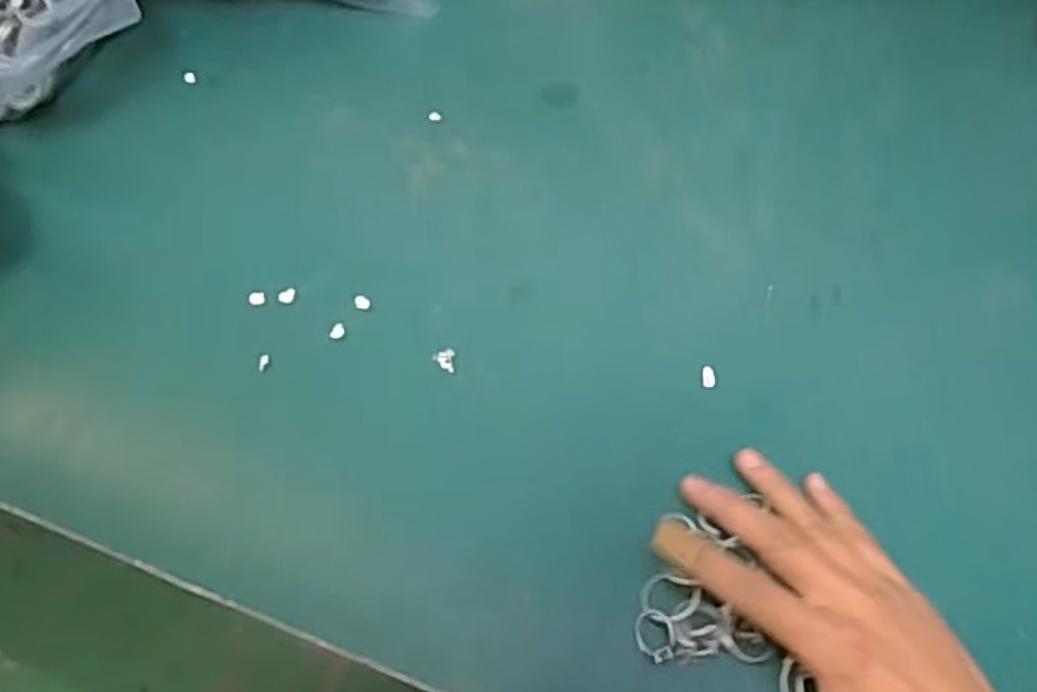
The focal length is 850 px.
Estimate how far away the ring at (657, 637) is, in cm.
35.0
